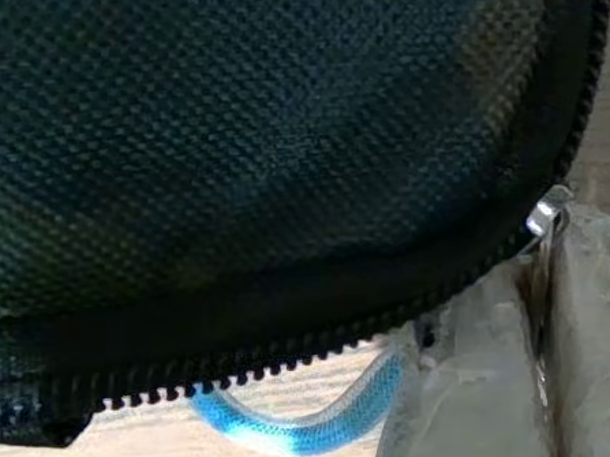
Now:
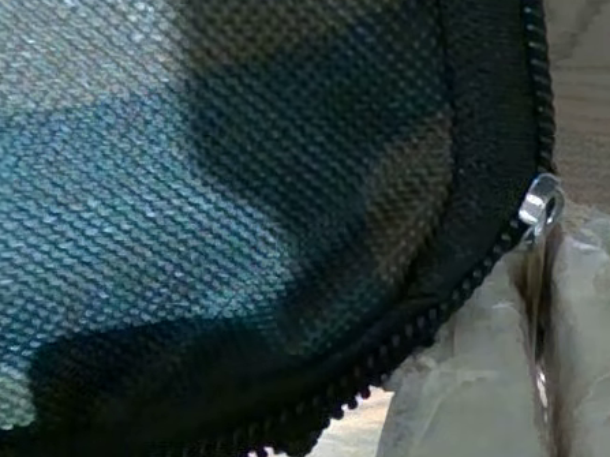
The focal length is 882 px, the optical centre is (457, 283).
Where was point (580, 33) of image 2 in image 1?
out of view
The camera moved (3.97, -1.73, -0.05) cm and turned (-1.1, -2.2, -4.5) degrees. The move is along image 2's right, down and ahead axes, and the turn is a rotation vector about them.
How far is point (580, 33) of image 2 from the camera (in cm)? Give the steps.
Same point in image 1: out of view, so can't triangulate
Depth by eye ≈ 25.8 cm
